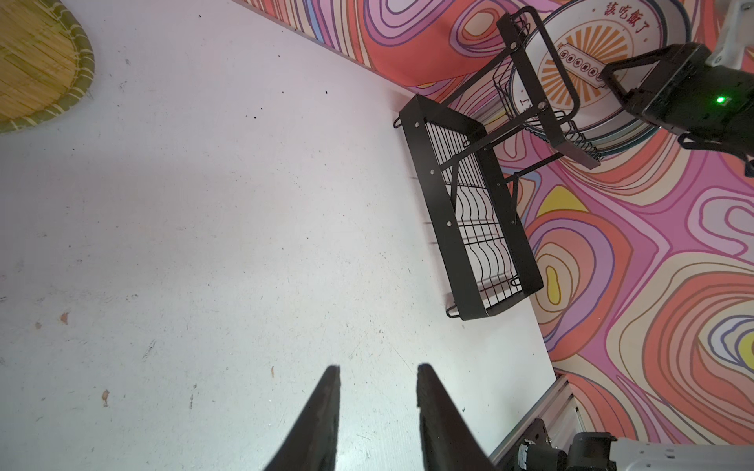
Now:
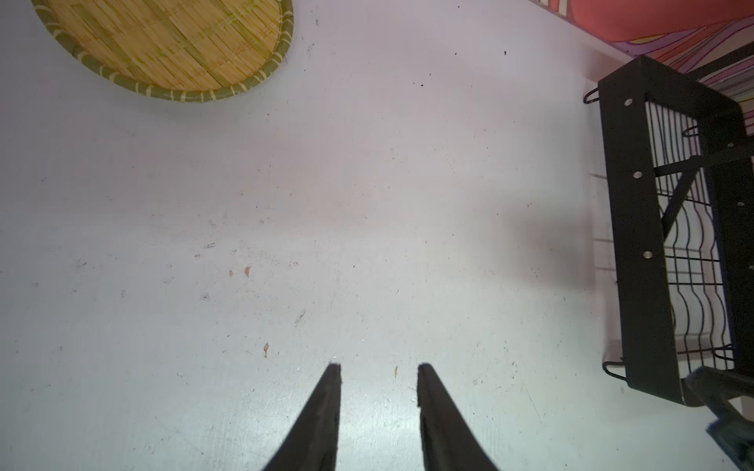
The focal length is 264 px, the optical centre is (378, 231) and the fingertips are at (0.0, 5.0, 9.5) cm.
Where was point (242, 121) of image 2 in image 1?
[35, 157]
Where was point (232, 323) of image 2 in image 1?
[48, 382]
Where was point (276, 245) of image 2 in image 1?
[104, 281]
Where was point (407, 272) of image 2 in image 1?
[269, 278]
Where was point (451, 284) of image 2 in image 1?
[313, 280]
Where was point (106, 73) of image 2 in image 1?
out of view
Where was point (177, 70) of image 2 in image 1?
out of view
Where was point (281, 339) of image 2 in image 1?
[126, 380]
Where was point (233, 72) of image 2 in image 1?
[12, 107]
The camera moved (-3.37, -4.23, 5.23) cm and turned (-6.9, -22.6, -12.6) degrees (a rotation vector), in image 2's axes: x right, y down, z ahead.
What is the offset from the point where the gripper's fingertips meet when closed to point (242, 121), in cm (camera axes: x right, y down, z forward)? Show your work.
Match in image 1: (35, 157)
Lens distortion: small, but non-square pixels can throw off triangulation
Depth ≈ 23.7 cm
Right of the camera ≈ -12.2 cm
Down from the camera ≈ -9.3 cm
From the fingertips = (right, down, depth) − fingertips = (-12.2, -9.3, 23.7) − (0.0, 5.0, 9.5) = (-12.2, -14.3, 14.2) cm
Between the fingers? no
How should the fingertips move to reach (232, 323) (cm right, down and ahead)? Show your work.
Match in image 1: (48, 382)
Lens distortion: small
With the camera's turn undone = (48, 382) rotated by (6.9, 22.6, 12.6) degrees = (227, 265)
Parallax in y = 265 − 323 = -58 px
Pixels from centre = 265 − 231 = 34 px
Depth = (focal length × move down − pixels from centre × move ahead) ÷ parallax = (264 × (-4.23) − 34 × 5.23) ÷ (-58) = (-1116.72 − 177.82) ÷ (-58) = -1294.54 ÷ (-58) = 22.3 cm
Right of the camera ≈ -12.3 cm
Down from the camera ≈ 7.3 cm
From the fingertips = (right, down, depth) − fingertips = (-12.3, 7.3, 22.3) − (0.0, 5.0, 9.5) = (-12.3, 2.3, 12.8) cm
Between the fingers? no
